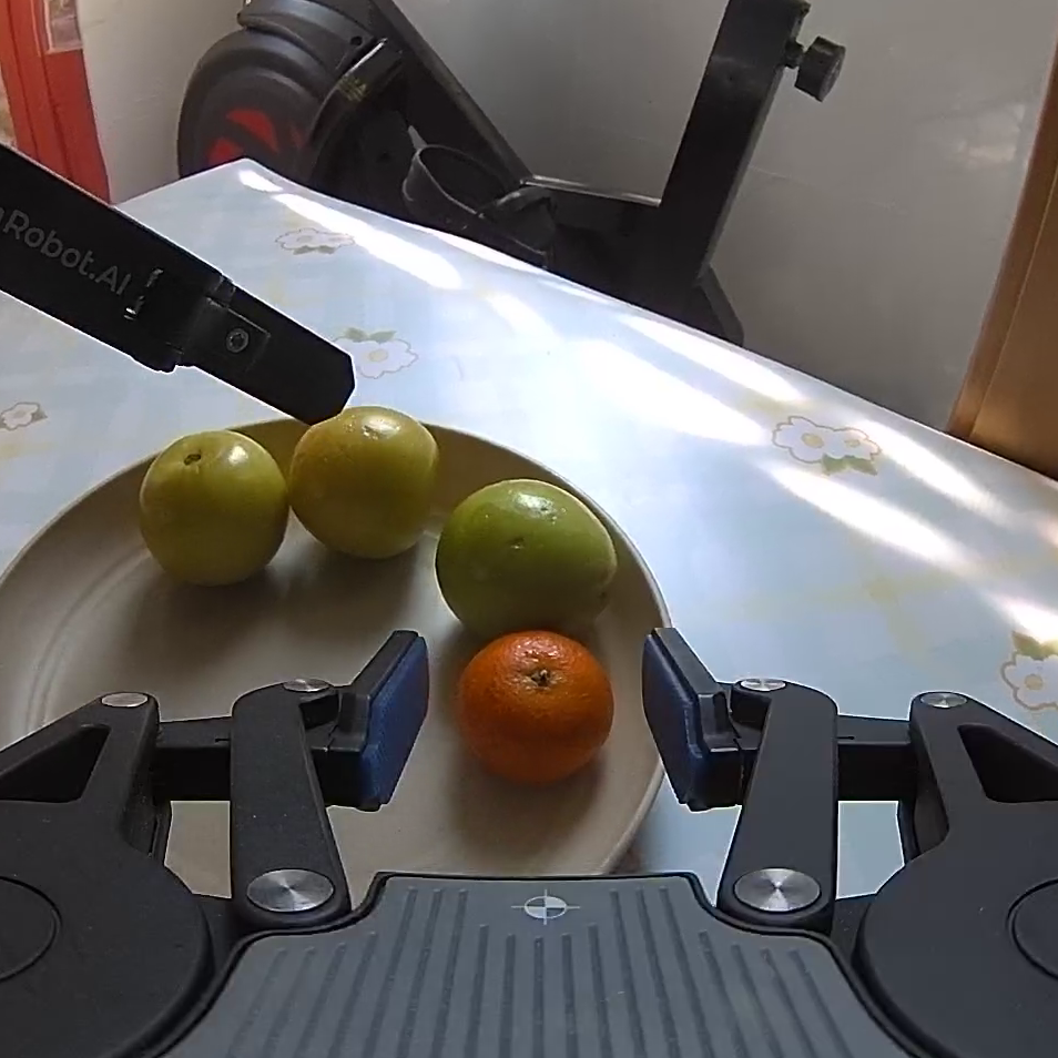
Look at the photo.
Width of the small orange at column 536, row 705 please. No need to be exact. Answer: 0.04 metres
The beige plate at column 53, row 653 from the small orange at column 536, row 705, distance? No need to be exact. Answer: 0.15 metres
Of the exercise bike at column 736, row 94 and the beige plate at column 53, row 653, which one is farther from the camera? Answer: the exercise bike
